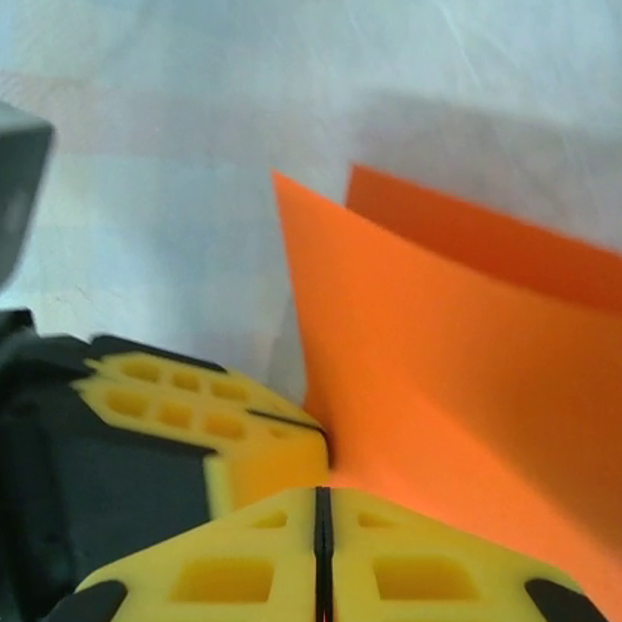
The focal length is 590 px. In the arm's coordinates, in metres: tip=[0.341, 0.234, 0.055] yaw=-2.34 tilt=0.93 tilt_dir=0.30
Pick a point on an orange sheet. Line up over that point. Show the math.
Orange sheet: at (524, 385)
Going straight down, the gripper lands at: (476, 459)
Offset right in the image ~ 0.012 m
Offset up in the image ~ 0.018 m
Image right, in the arm's axes = (cos(yaw), sin(yaw)) = (cos(-2.34), sin(-2.34)) = (-0.696, -0.718)
Image up, in the arm's axes = (-sin(yaw), cos(yaw)) = (0.718, -0.696)
Move = offset right * image right + offset up * image up = 0.012 * (-0.696, -0.718) + 0.018 * (0.718, -0.696) = (0.005, -0.021) m
Target = tip + move = (0.341, 0.234) + (0.005, -0.021) = (0.346, 0.213) m
Length of the move = sqrt(0.005**2 + (-0.021)**2) = 0.022 m
Lined up to begin with (within 0.02 m)? 0.022 >= 0.02, so no
